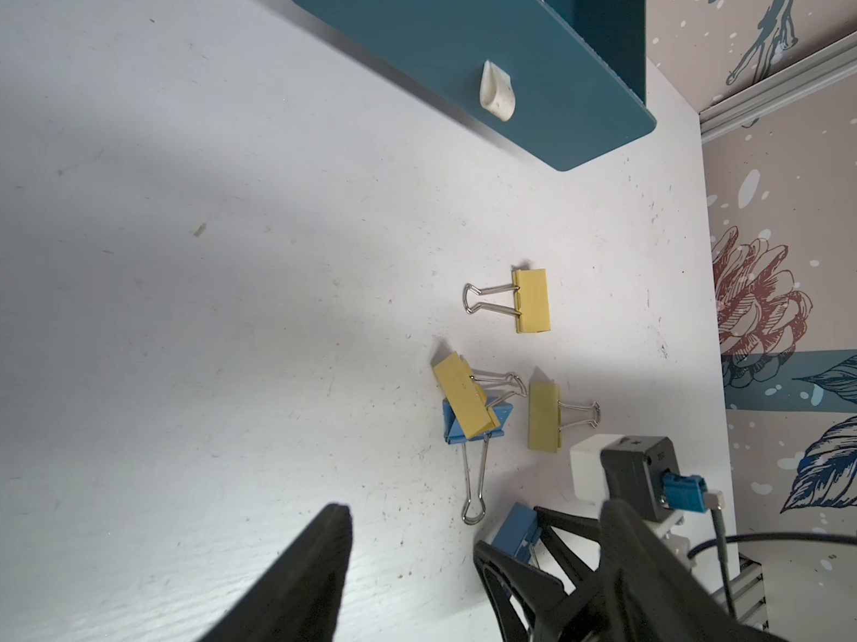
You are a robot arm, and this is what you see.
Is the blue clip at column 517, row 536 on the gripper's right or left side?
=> right
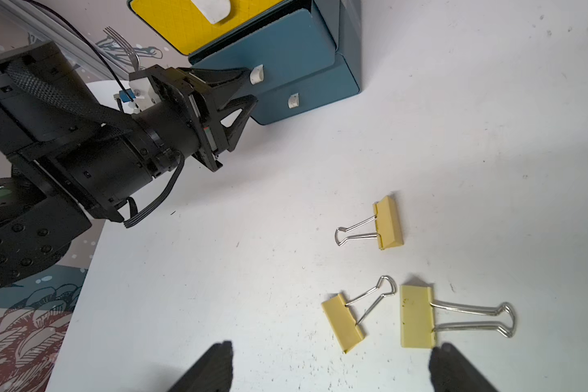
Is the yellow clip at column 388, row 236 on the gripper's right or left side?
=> right
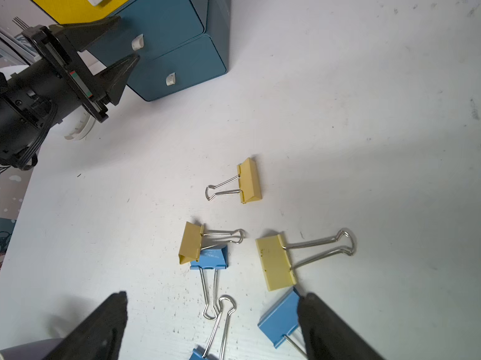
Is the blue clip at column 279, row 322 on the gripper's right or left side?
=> right
